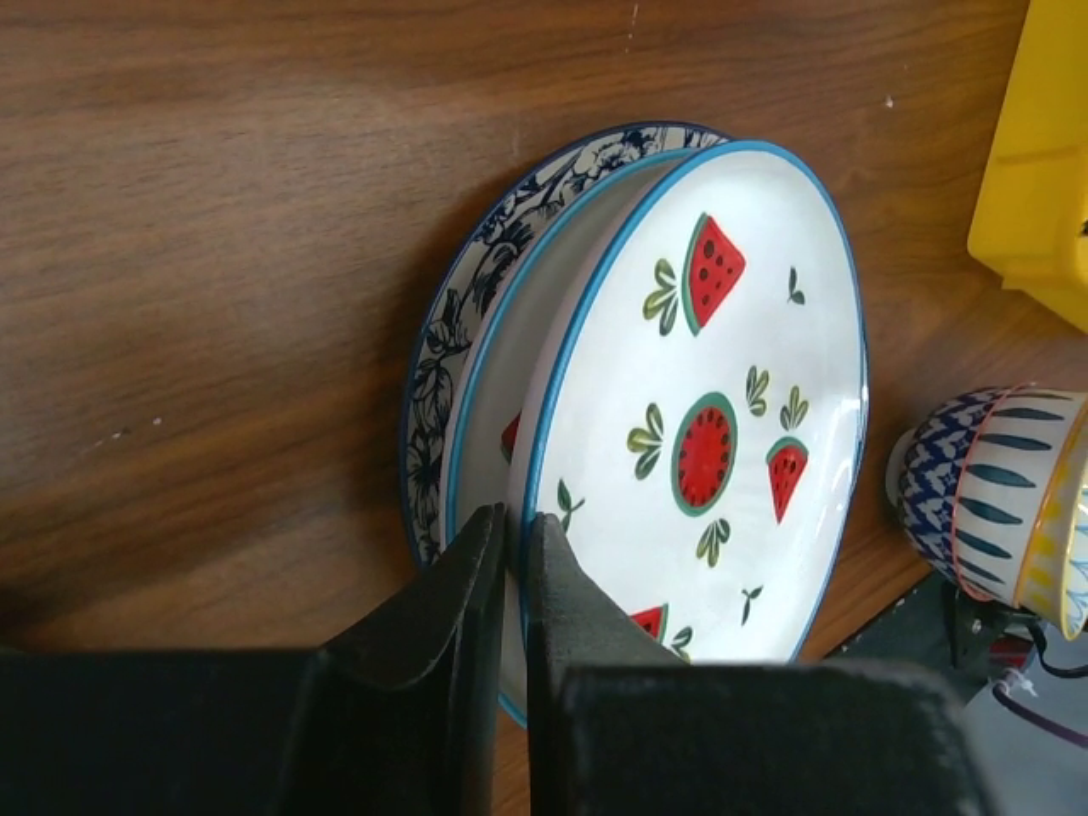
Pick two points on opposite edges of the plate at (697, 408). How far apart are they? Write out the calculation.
True size ≈ 14.6 cm
Edges: (644, 616), (766, 145)
Apparent size = sqrt((766 - 644)^2 + (616 - 145)^2) = 487 px
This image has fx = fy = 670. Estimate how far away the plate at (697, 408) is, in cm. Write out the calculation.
Depth = focal length * true size / apparent size = 670 * 14.6 / 487 = 20.1 cm
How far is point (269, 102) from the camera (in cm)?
18.0
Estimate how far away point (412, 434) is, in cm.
18.6
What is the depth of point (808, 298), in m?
0.240
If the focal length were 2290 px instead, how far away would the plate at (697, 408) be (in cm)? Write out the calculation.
Depth = focal length * true size / apparent size = 2290 * 14.6 / 487 = 68.7 cm
